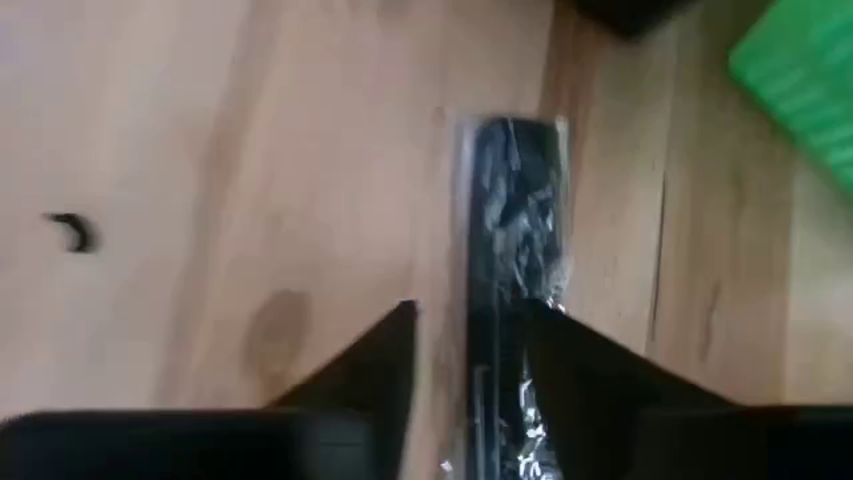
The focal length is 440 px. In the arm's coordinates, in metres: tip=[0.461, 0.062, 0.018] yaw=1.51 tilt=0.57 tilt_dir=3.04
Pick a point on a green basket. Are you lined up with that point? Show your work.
Green basket: at (792, 58)
Spot straight below the gripper: (471, 318)
Offset right in the picture ≈ 0.088 m
Offset up in the picture ≈ 0.070 m
Picture right, in the arm's axes = (cos(yaw), sin(yaw)) = (cos(1.51), sin(1.51)) = (0.061, 0.998)
Picture up, in the arm's axes = (-sin(yaw), cos(yaw)) = (-0.998, 0.061)
Move = offset right * picture right + offset up * picture up = 0.088 * (0.061, 0.998) + 0.070 * (-0.998, 0.061) = (-0.064, 0.092) m
Target = tip + move = (0.461, 0.062) + (-0.064, 0.092) = (0.397, 0.154) m
Length of the move = sqrt((-0.064)^2 + 0.092^2) = 0.112 m
Lined up (within 0.02 m)? 0.112 >= 0.02, so no
